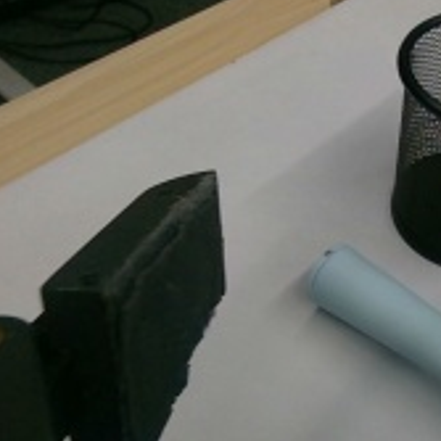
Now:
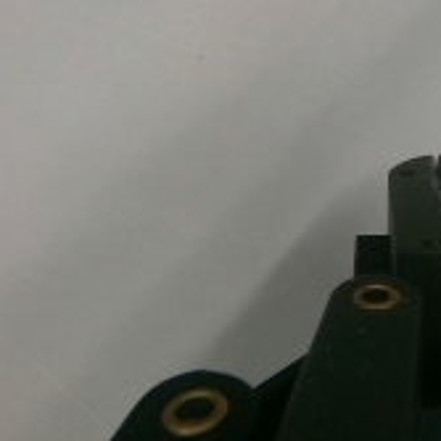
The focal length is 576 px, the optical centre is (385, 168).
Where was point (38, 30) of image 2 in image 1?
[216, 345]
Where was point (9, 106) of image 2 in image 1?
[199, 395]
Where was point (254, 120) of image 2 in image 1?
[346, 414]
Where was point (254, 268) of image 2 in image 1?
out of view
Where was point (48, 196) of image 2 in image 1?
out of view
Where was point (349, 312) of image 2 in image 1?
on the gripper
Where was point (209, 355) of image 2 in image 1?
out of view
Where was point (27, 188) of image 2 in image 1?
out of view
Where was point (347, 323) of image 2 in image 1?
on the gripper
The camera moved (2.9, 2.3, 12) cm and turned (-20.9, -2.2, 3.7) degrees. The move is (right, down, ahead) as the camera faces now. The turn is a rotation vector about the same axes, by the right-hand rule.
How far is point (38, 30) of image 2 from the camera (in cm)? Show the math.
Match in image 1: (216, 345)
Lens distortion: small
With the camera's turn undone = (216, 345) rotated by (20.9, 2.2, -3.7) degrees = (251, 138)
Disparity in x = 251 - 38 = 213 px
Pixels from centre = 251 - 385 = -134 px
Depth = (focal length · move right - pixels from centre · move ahead) / disparity = (576 · 2.9 - (-134) · 12) / 213 = (1670.4 - (-1608)) / 213 = 3278.4 / 213 = 15.4 cm
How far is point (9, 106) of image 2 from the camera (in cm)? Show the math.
Match in image 1: (199, 395)
Lens distortion: too large to triangulate
Depth by eye ≈ 14.2 cm
